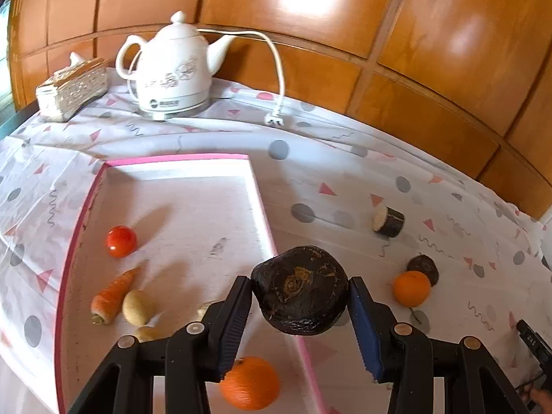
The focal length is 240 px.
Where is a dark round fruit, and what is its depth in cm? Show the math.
Position in the image: (299, 290)
Edge pixels: (261, 312), (345, 272)
Apparent size = √((345 − 261)² + (312 − 272)²) = 93 px
Actual size ≈ 4.4 cm
Depth = focal length × actual size / apparent size = 240 × 4.4 / 93 = 11.4 cm
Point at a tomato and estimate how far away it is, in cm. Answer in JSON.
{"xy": [121, 241], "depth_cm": 16.8}
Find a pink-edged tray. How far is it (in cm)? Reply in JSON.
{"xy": [231, 206], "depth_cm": 25.6}
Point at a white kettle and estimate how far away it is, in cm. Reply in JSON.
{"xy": [170, 69], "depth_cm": 29.9}
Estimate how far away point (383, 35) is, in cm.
34.4
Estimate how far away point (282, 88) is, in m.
0.352
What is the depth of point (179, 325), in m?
0.159
